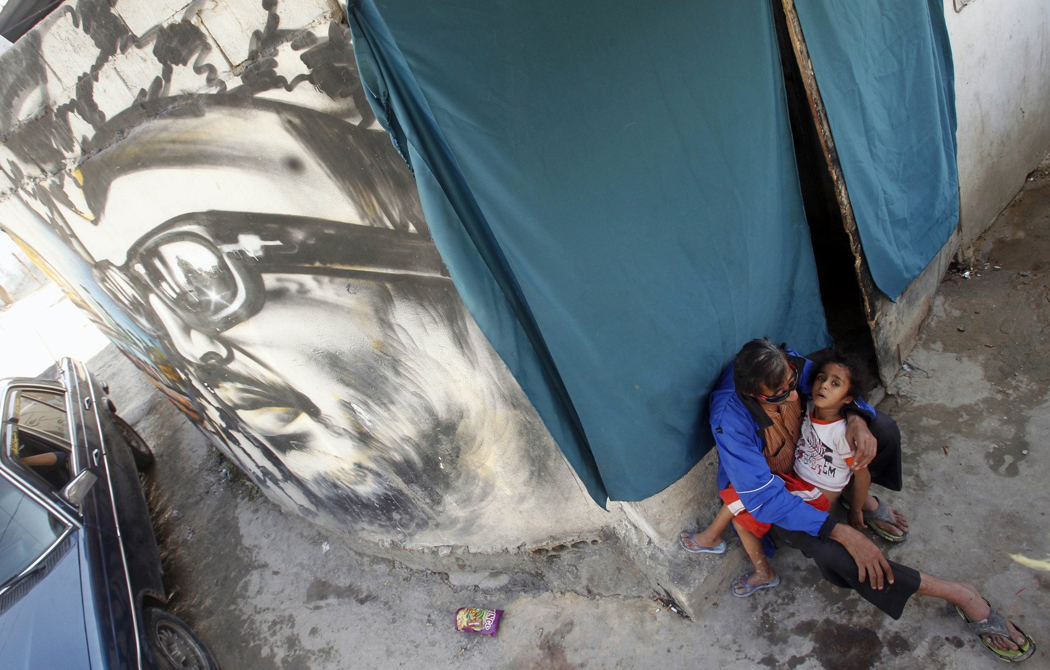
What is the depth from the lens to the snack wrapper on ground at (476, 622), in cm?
297.3
